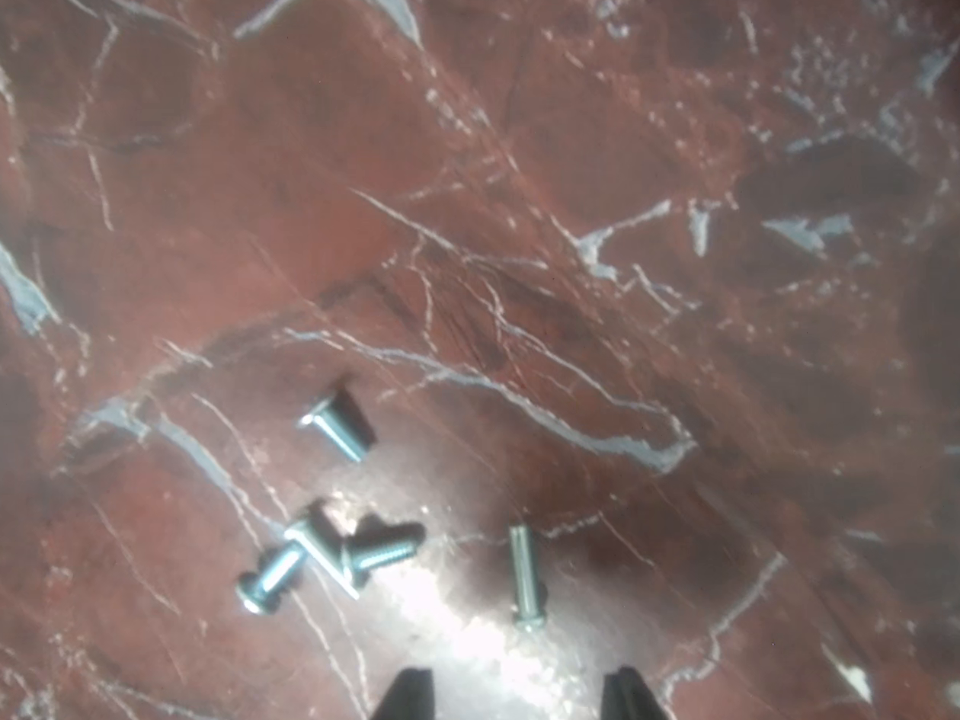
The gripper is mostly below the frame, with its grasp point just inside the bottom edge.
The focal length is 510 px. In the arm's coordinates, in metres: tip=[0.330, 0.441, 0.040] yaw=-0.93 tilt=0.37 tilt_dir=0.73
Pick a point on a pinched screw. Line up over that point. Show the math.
Pinched screw: at (337, 421)
Going straight down, the gripper lands at: (522, 622)
Gap right in the image ~ -0.042 m
Gap up in the image ~ 0.045 m
Image right, in the arm's axes = (cos(yaw), sin(yaw)) = (cos(-0.93), sin(-0.93)) = (0.598, -0.802)
Image up, in the arm's axes = (-sin(yaw), cos(yaw)) = (0.802, 0.598)
Move = gap right * image right + gap up * image up = -0.042 * (0.598, -0.802) + 0.045 * (0.802, 0.598) = (0.011, 0.061) m
Target = tip + move = (0.330, 0.441) + (0.011, 0.061) = (0.341, 0.502) m
Distance to move = sqrt(0.011**2 + 0.061**2) = 0.062 m
Already lined up (within 0.02 m)? 0.062 >= 0.02, so no
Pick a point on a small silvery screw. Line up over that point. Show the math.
Small silvery screw: at (520, 536)
Going straight down, the gripper lands at: (522, 622)
Gap right in the image ~ -0.001 m
Gap up in the image ~ 0.020 m
Image right, in the arm's axes = (cos(yaw), sin(yaw)) = (cos(-0.93), sin(-0.93)) = (0.598, -0.802)
Image up, in the arm's axes = (-sin(yaw), cos(yaw)) = (0.802, 0.598)
Move = gap right * image right + gap up * image up = -0.001 * (0.598, -0.802) + 0.020 * (0.802, 0.598) = (0.015, 0.013) m
Target = tip + move = (0.330, 0.441) + (0.015, 0.013) = (0.345, 0.454) m
Distance to move = sqrt(0.015**2 + 0.013**2) = 0.01985 m
Already lined up (within 0.02 m)? 0.01985 < 0.02, so yes
